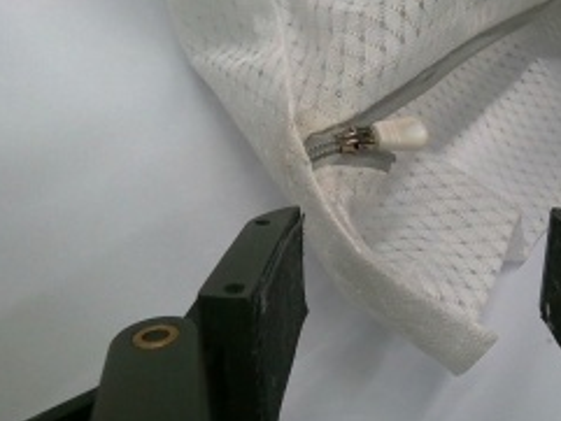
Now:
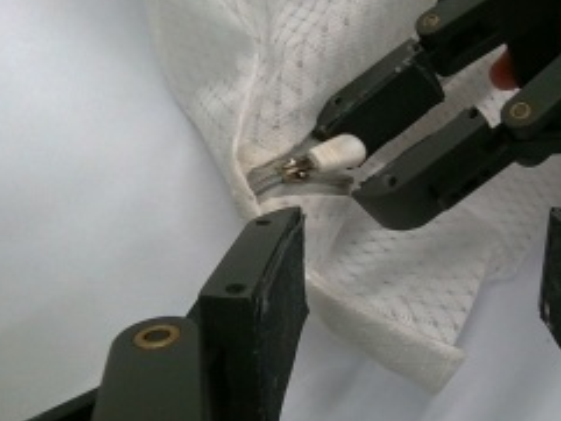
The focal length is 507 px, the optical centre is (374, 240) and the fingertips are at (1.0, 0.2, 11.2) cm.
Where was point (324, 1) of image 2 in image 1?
out of view
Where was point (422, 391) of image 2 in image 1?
[448, 372]
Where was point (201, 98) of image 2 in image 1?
[212, 59]
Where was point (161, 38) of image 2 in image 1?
out of view
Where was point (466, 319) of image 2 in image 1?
[486, 300]
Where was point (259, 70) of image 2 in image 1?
[287, 35]
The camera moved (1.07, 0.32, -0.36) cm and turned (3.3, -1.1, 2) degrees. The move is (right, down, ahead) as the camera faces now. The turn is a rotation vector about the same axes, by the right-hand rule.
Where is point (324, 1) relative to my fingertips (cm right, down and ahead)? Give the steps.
In image 1: out of view, so can't triangulate
Depth by eye: about 19.4 cm
Right of the camera = (x - centre x) * depth / focal length = (324 - 374) * 19.4 / 507 = -1.9 cm
Down from the camera = (y - centre y) * depth / focal length = (1 - 240) * 19.4 / 507 = -9.1 cm
From the fingertips = (right, down, depth) - fingertips = (-1.9, -9.1, 19.4) - (1.0, 0.2, 11.2) = (-2.9, -9.3, 8.2) cm
Between the fingers? no
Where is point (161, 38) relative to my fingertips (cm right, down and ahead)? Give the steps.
In image 1: out of view, so can't triangulate
Depth by eye: about 19.8 cm
Right of the camera = (x - centre x) * depth / focal length = (161 - 374) * 19.8 / 507 = -8.3 cm
Down from the camera = (y - centre y) * depth / focal length = (38 - 240) * 19.8 / 507 = -7.9 cm
From the fingertips = (right, down, depth) - fingertips = (-8.3, -7.9, 19.8) - (1.0, 0.2, 11.2) = (-9.3, -8.1, 8.6) cm
Between the fingers? no
